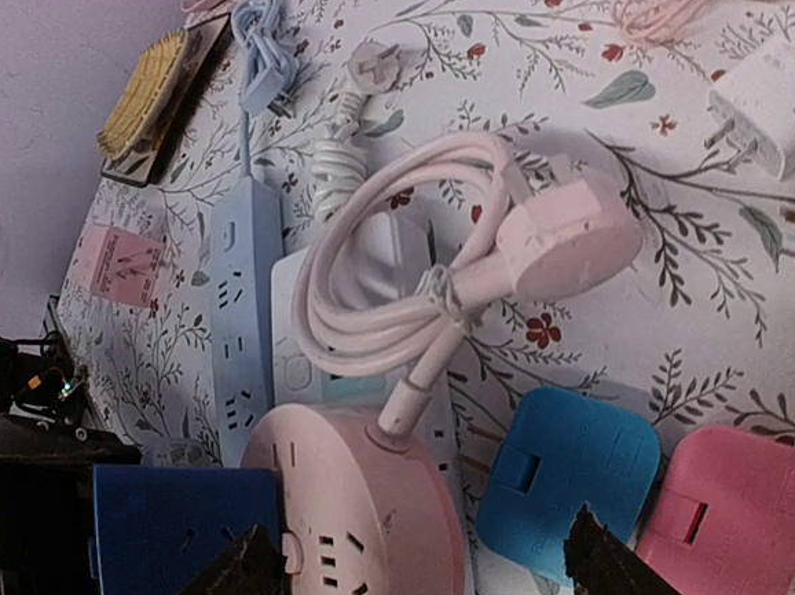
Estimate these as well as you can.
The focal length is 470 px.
Sliding the plug @ (777,106) over to the pink adapter block @ (740,504) would move it in the image in this vertical direction: down.
Increasing the gripper's distance from the plug @ (777,106) requires a lateral move to the left.
Compared with the pink adapter block @ (740,504), the jaws are further to the left in the image.
